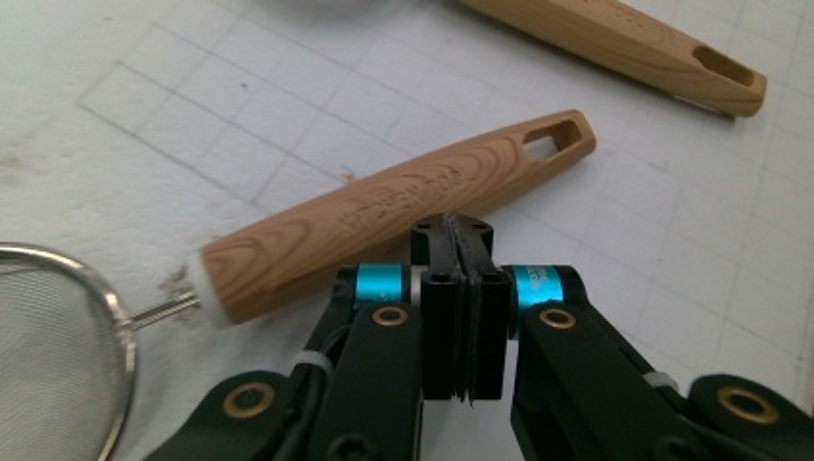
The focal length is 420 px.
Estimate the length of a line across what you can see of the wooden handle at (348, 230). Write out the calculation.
Real size ≈ 12.1 cm
Edges: (198, 295), (589, 127)
Apparent size = sqrt((589 - 198)^2 + (295 - 127)^2) = 426 px
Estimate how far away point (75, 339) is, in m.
0.113
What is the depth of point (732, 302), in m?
0.127
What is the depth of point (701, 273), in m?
0.130
